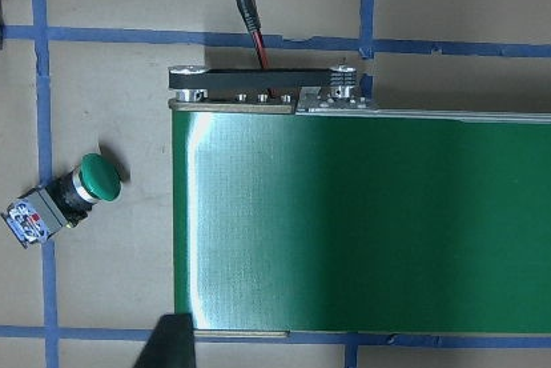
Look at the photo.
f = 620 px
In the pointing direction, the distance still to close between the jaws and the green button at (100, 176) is 29.6 cm.
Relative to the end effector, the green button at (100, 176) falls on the left.
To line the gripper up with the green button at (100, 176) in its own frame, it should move 18.3 cm to the left and 2.9 cm down.
